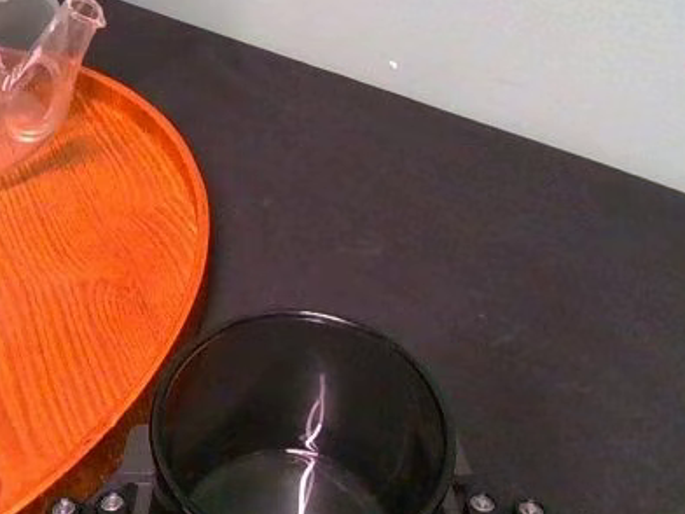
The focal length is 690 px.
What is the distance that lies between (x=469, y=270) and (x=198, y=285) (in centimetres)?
11.2

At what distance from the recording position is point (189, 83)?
394 mm

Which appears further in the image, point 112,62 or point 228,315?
point 112,62

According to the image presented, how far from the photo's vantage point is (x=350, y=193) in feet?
1.058

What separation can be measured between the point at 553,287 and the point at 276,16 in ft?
0.835

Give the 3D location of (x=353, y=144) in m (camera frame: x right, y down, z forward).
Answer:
(0.005, -0.058, 0.358)

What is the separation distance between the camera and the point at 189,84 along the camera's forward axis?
392 millimetres

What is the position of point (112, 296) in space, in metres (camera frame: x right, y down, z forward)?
(-0.085, 0.015, 0.248)

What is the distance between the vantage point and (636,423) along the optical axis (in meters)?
0.237

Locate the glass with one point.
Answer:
[299,430]

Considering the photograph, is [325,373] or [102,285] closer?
[325,373]

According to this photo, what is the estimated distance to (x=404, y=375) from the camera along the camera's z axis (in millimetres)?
179

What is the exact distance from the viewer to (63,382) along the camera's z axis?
0.215 meters

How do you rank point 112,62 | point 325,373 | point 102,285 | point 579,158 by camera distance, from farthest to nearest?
point 112,62
point 579,158
point 102,285
point 325,373

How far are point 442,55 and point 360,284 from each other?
178 millimetres

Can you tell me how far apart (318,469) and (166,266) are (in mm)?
110

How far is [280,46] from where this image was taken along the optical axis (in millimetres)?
444

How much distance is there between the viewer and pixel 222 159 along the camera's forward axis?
333mm
